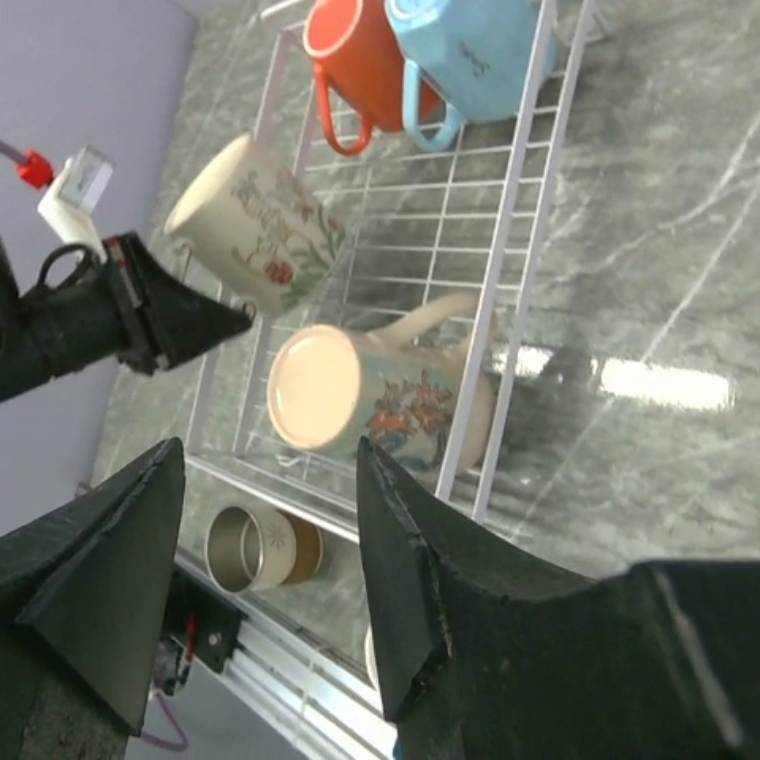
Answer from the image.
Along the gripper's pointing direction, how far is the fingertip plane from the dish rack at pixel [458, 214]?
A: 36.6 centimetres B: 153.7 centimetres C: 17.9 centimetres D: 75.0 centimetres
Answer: A
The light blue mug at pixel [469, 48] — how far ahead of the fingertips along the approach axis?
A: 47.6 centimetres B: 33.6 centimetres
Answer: B
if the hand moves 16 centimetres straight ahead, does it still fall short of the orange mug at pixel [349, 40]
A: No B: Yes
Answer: B
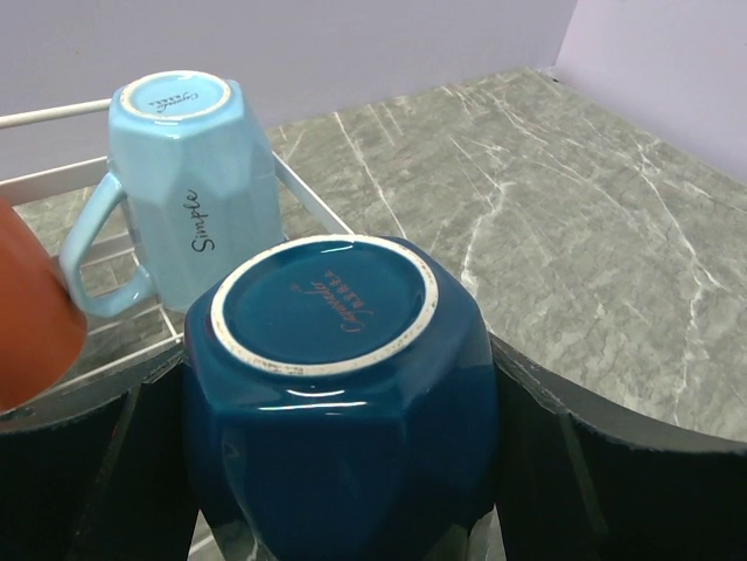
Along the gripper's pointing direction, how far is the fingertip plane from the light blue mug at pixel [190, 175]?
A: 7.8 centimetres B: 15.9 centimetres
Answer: A
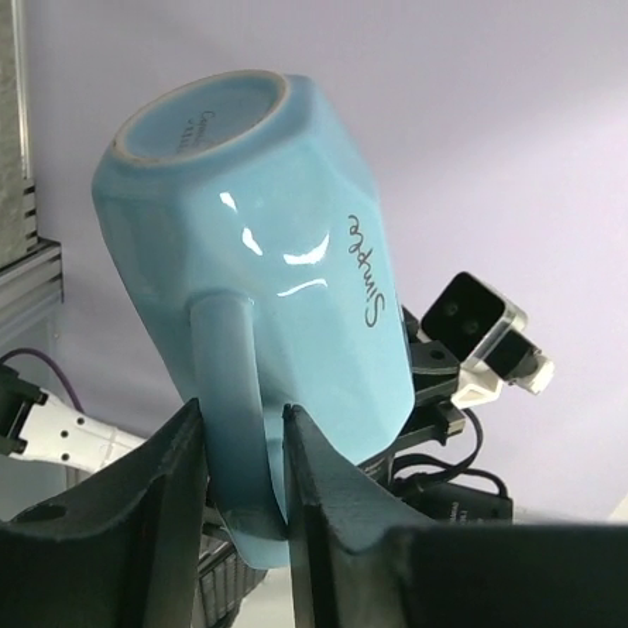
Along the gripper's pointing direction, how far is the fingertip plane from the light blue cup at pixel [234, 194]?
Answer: 1.9 centimetres.
